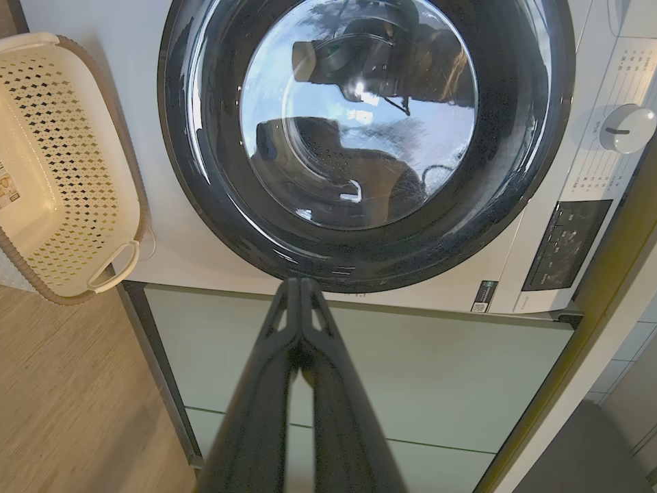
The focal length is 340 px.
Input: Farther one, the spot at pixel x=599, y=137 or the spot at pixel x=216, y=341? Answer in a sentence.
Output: Of the spot at pixel x=599, y=137 and the spot at pixel x=216, y=341, the more distant from the viewpoint is the spot at pixel x=216, y=341.
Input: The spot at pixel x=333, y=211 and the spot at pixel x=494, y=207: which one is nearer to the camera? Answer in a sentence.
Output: Of the spot at pixel x=333, y=211 and the spot at pixel x=494, y=207, the camera is closer to the spot at pixel x=494, y=207.
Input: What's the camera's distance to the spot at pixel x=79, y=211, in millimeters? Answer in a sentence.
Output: The estimated depth of the spot at pixel x=79, y=211 from the camera is 487 mm.
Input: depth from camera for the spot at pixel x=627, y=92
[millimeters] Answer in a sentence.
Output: Seen from the camera, the spot at pixel x=627, y=92 lies at a depth of 383 mm.
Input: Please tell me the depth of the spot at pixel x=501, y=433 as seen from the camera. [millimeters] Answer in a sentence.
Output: Along the camera's viewing axis, the spot at pixel x=501, y=433 is 760 mm out.
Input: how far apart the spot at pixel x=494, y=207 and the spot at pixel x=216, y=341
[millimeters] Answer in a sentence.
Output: Going straight from the spot at pixel x=494, y=207 to the spot at pixel x=216, y=341 covers 569 mm.
